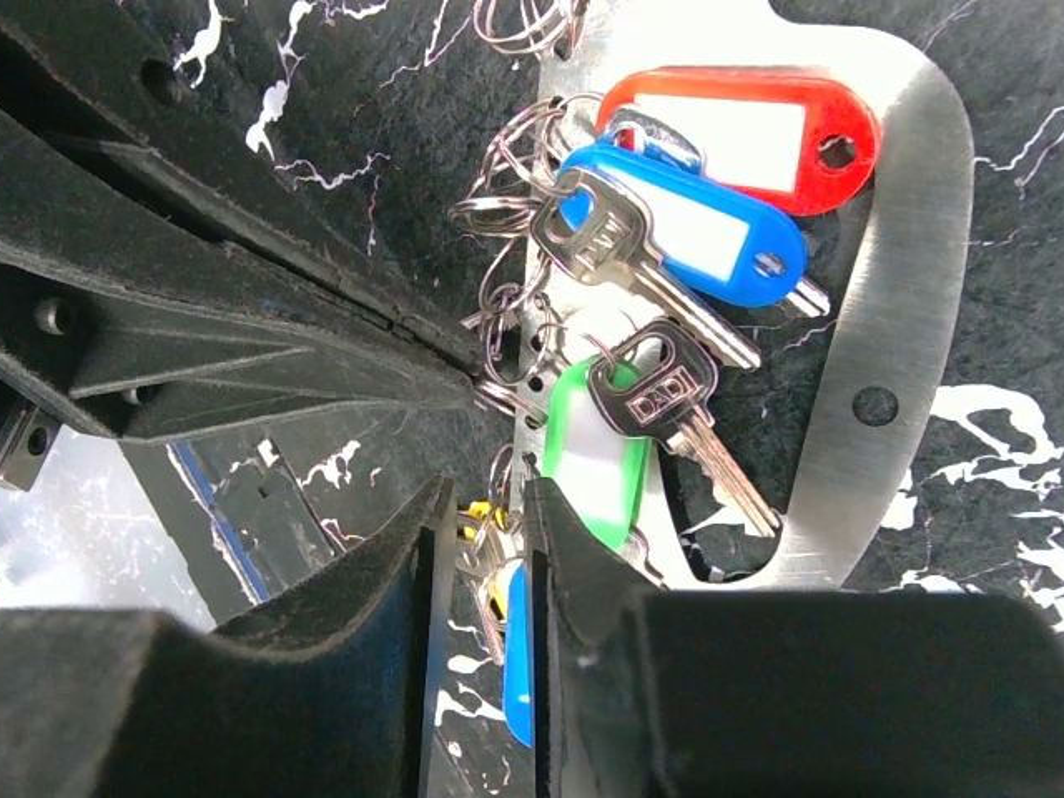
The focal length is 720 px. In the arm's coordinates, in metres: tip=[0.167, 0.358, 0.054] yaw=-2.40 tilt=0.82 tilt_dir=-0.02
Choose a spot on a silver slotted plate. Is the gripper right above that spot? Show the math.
Silver slotted plate: pixel (906, 295)
Spot straight below the gripper: (549, 455)
Error right in the picture ≈ 0.066 m
Error up in the picture ≈ 0.043 m
Picture right, in the arm's axes = (cos(yaw), sin(yaw)) = (cos(-2.40), sin(-2.40)) = (-0.737, -0.675)
Picture up, in the arm's axes = (-sin(yaw), cos(yaw)) = (0.675, -0.737)
Move = error right · picture right + error up · picture up = 0.066 · (-0.737, -0.675) + 0.043 · (0.675, -0.737) = (-0.020, -0.076) m
Goal = tip + move = (0.167, 0.358) + (-0.020, -0.076) = (0.147, 0.282) m
Distance to move = √((-0.020)² + (-0.076)²) = 0.079 m
Lined up (within 0.02 m)? 0.079 ≥ 0.02, so no
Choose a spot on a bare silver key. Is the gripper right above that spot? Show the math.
Bare silver key: pixel (655, 408)
Spot straight below the gripper: (549, 455)
Error right in the picture ≈ 0.023 m
Error up in the picture ≈ 0.015 m
Picture right, in the arm's axes = (cos(yaw), sin(yaw)) = (cos(-2.40), sin(-2.40)) = (-0.737, -0.675)
Picture up, in the arm's axes = (-sin(yaw), cos(yaw)) = (0.675, -0.737)
Move = error right · picture right + error up · picture up = 0.023 · (-0.737, -0.675) + 0.015 · (0.675, -0.737) = (-0.007, -0.027) m
Goal = tip + move = (0.167, 0.358) + (-0.007, -0.027) = (0.160, 0.331) m
Distance to move = √((-0.007)² + (-0.027)²) = 0.028 m
Lined up (within 0.02 m)? 0.028 ≥ 0.02, so no
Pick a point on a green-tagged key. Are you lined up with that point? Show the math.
Green-tagged key: pixel (592, 461)
Spot straight below the gripper: (549, 455)
Error right in the picture ≈ 0.010 m
Error up in the picture ≈ 0.000 m
Picture right, in the arm's axes = (cos(yaw), sin(yaw)) = (cos(-2.40), sin(-2.40)) = (-0.737, -0.675)
Picture up, in the arm's axes = (-sin(yaw), cos(yaw)) = (0.675, -0.737)
Move = error right · picture right + error up · picture up = 0.010 · (-0.737, -0.675) + 0.000 · (0.675, -0.737) = (-0.007, -0.007) m
Goal = tip + move = (0.167, 0.358) + (-0.007, -0.007) = (0.160, 0.351) m
Distance to move = √((-0.007)² + (-0.007)²) = 0.010 m
Lined up (within 0.02 m)? 0.010 < 0.02, so yes
